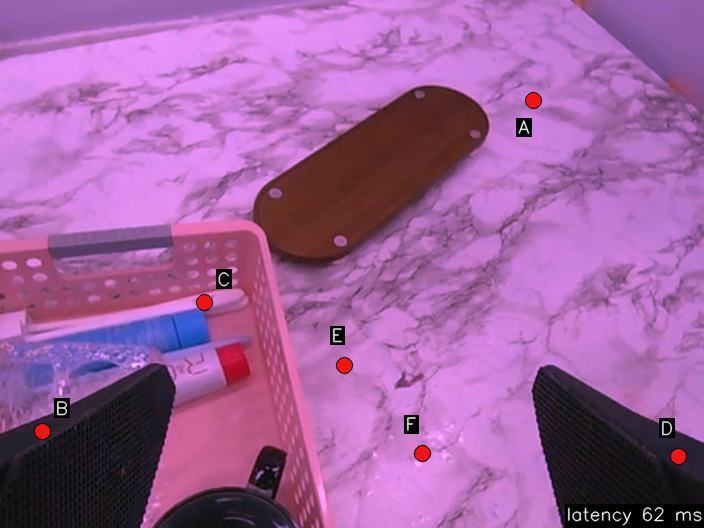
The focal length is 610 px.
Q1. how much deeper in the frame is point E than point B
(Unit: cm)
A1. Estimated 38.5 cm.

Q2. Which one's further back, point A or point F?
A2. point A

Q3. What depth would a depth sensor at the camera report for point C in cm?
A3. I'd say 48.0 cm.

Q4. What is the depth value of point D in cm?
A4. It's 8.6 cm away.

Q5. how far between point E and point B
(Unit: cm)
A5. ~39.1 cm

